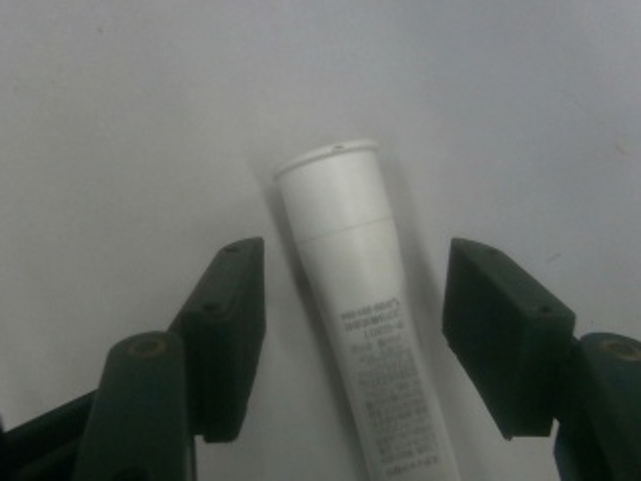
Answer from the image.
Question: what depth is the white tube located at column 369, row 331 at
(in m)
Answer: 0.095 meters

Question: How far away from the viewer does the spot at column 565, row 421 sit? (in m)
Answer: 0.065 meters

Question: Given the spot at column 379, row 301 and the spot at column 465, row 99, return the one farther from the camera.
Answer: the spot at column 465, row 99

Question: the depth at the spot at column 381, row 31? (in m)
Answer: 0.123 meters

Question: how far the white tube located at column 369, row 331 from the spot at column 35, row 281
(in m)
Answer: 0.089 meters

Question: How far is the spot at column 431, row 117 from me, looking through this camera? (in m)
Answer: 0.122 meters

